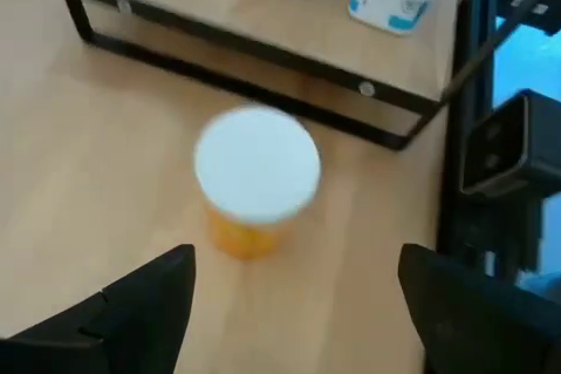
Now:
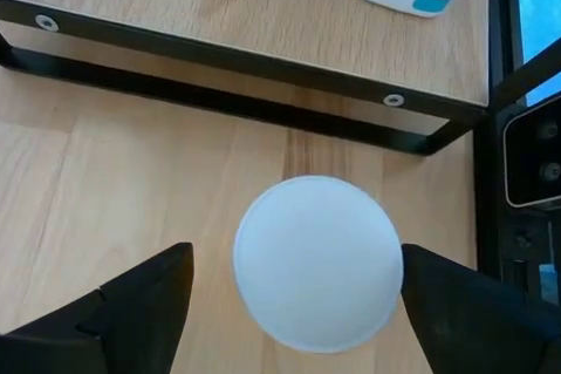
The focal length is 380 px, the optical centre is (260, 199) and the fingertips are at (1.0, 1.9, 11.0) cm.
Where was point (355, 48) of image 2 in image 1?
[341, 49]
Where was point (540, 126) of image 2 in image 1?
[490, 128]
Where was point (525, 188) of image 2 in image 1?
[474, 177]
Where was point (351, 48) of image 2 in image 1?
[339, 48]
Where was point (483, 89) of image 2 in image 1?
[437, 88]
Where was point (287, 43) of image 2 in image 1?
[292, 39]
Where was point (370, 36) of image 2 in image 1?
[354, 43]
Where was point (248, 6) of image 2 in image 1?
[268, 11]
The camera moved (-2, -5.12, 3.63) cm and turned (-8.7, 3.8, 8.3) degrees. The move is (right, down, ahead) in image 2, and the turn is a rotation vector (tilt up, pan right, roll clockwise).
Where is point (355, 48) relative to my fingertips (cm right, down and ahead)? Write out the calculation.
Same point in image 1: (341, 49)
Lens distortion: small
With the camera's turn undone = (341, 49) rotated by (8.7, -3.8, -8.3) degrees = (292, -30)
Parallax in y = -30 - 48 = -78 px
Pixels from centre = -30 - 199 = -229 px
Depth = (focal length × move down - pixels from centre × move ahead) / parallax = (380 × (-5.12) - (-229) × 3.63) / (-78) = (-1945.6 - (-831.27)) / (-78) = -1114.33 / (-78) = 14.3 cm
Right of the camera = (x - centre x) × depth / focal length = (355 - 260) × 14.3 / 380 = 3.6 cm
Down from the camera = (y - centre y) × depth / focal length = (48 - 199) × 14.3 / 380 = -5.7 cm
Offset = (right, down, depth) - fingertips = (3.6, -5.7, 14.3) - (1.0, 1.9, 11.0) = (2.6, -7.6, 3.3) cm
Would the fingertips close on that exact spot? no
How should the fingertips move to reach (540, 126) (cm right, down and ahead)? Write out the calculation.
Same point in image 1: (490, 128)
Lens distortion: small
With the camera's turn undone = (490, 128) rotated by (8.7, -3.8, -8.3) degrees = (450, 38)
Parallax in x = 450 - 540 = -90 px
Pixels from centre = 450 - 260 = 190 px
Depth = (focal length × move right - pixels from centre × move ahead) / parallax = (380 × (-2) - 190 × 3.63) / (-90) = (-760 - 689.7) / (-90) = -1449.7 / (-90) = 16.1 cm
Right of the camera ≈ 12.0 cm
Down from the camera ≈ -3.2 cm
Offset = (right, down, depth) - fingertips = (12.0, -3.2, 16.1) - (1.0, 1.9, 11.0) = (11.0, -5.1, 5.1) cm
Would the fingertips close on that exact spot? no
